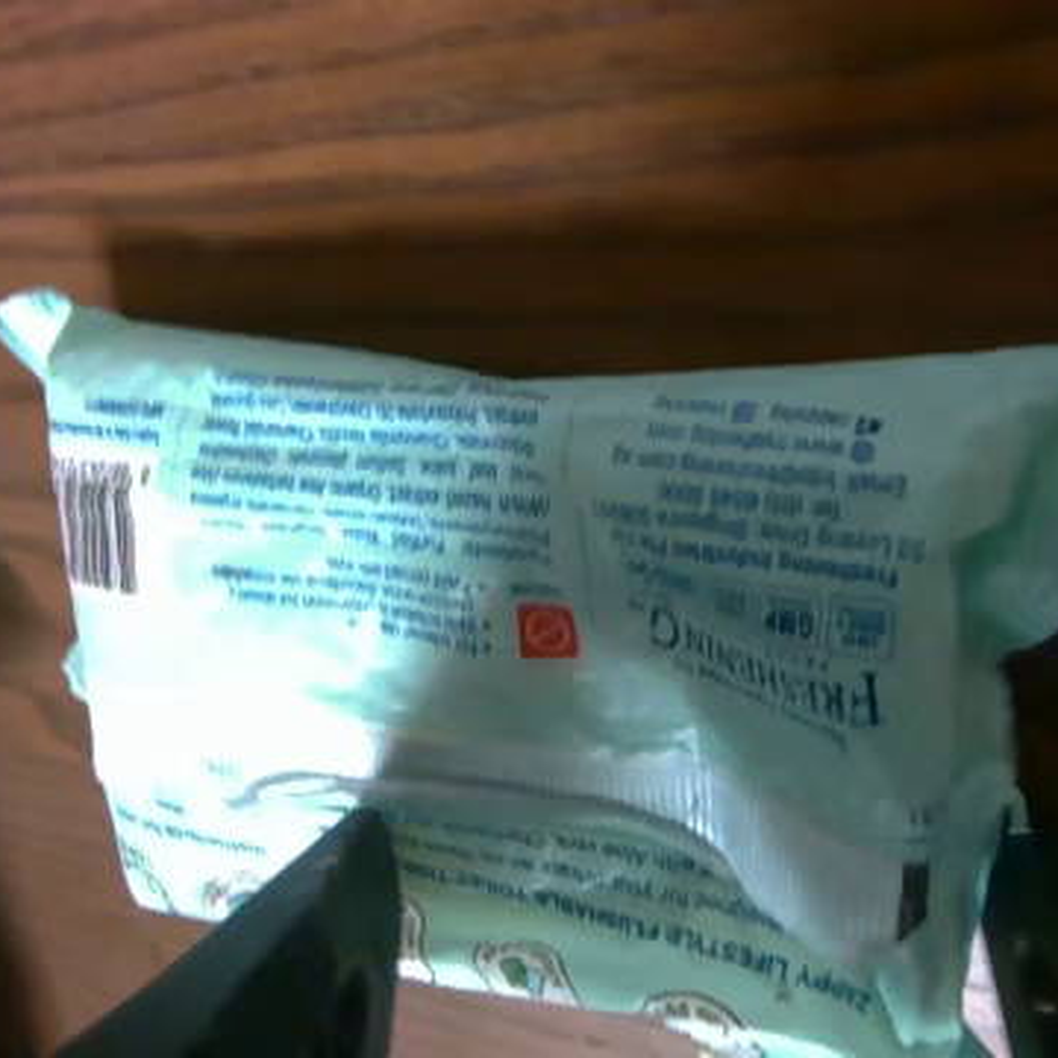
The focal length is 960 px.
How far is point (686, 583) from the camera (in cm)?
7.7
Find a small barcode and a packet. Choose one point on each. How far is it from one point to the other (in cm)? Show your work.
Small barcode: pixel (89, 483), depth: about 9.7 cm
Packet: pixel (598, 618), depth: about 8.0 cm
Offset across the image: about 5.4 cm
Depth offset = 9.7 - 8.0 = 1.7 cm
Total distance = sqrt(offset across the image^2 + depth offset^2) = sqrt(5.4^2 + 1.7^2) = 5.7 cm
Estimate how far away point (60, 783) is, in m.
0.16
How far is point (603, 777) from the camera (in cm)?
8.4
